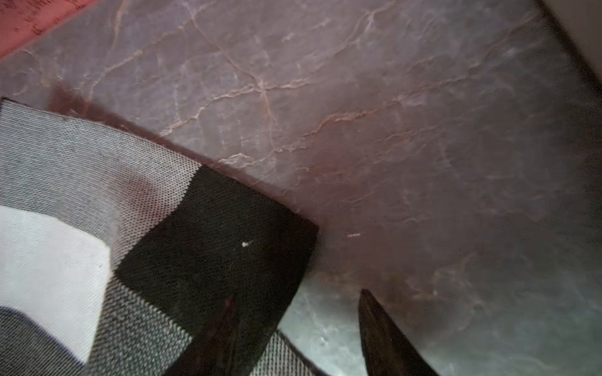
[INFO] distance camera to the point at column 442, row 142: 10.4 centimetres
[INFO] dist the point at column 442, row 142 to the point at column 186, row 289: 15.1 centimetres
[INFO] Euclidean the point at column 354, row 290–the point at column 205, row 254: 8.5 centimetres
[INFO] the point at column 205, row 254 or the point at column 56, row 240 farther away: The point at column 56, row 240
